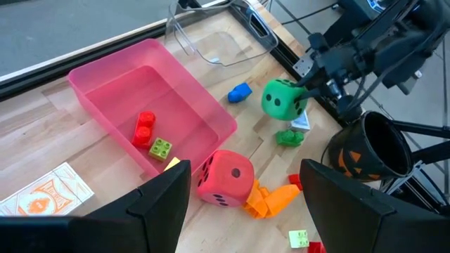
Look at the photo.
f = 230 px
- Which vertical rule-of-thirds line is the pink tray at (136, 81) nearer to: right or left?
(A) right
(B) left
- B
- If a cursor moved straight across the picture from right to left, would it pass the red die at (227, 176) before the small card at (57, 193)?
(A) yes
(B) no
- A
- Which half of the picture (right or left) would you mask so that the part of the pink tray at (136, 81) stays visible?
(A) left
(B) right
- B
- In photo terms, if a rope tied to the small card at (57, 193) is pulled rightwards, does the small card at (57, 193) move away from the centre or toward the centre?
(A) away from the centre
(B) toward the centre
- B
